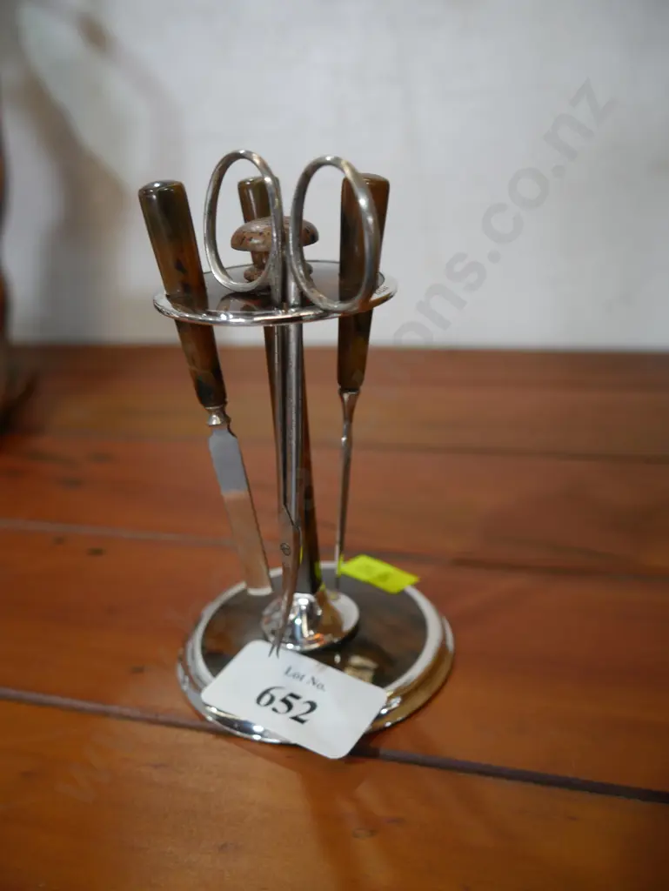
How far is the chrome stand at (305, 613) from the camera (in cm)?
18.4
